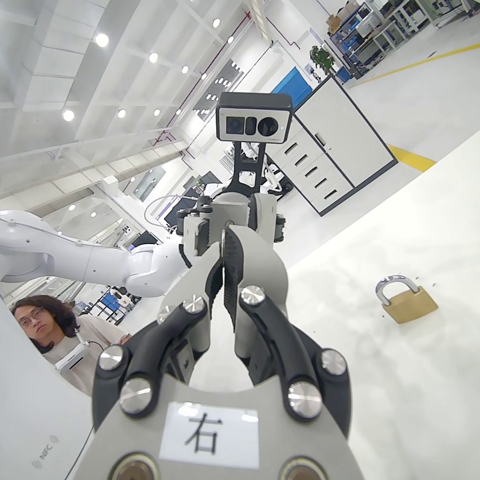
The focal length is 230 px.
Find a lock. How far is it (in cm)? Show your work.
Location: (409, 305)
Edges: (389, 314), (417, 285)
Span in pixels = sqrt((417 - 389)**2 + (314 - 285)**2) = 40 px
Actual span ~ 4.1 cm
Distance from the camera = focal length * actual span / span in pixels = 230 * 4.1 / 40 = 23.6 cm
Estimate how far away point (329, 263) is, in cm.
43.1
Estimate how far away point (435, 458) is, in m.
0.15
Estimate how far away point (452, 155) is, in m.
0.35
